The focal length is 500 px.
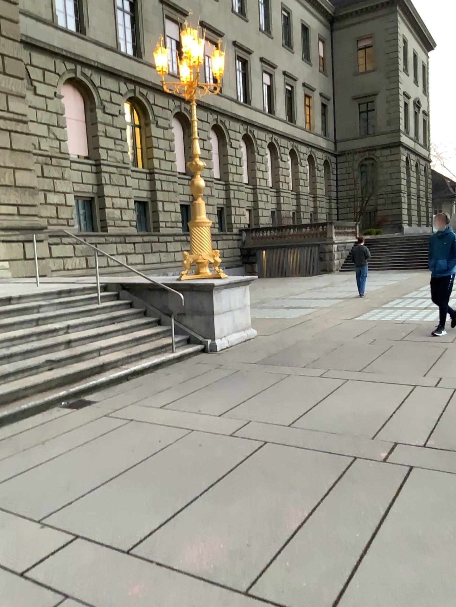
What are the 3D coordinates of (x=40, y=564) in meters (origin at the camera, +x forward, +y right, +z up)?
(2.66, -0.98, -1.41)

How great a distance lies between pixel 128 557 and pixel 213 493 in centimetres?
79

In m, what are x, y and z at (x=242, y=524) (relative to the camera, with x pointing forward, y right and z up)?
(2.92, 0.09, -1.32)

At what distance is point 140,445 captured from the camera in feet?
13.8

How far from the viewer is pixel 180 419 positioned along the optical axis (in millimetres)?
4797

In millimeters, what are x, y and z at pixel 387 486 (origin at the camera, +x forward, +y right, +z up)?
(3262, 1036, -1227)

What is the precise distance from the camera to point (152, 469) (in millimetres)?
3736

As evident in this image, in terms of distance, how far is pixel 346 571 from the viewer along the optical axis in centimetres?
245

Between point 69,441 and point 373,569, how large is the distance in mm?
2859

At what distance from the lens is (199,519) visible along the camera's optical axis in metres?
3.00

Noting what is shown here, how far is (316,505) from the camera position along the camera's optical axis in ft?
10.1

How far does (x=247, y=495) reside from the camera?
3.26 meters

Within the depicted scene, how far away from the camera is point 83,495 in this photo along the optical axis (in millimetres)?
3383

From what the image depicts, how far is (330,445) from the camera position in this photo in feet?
13.1
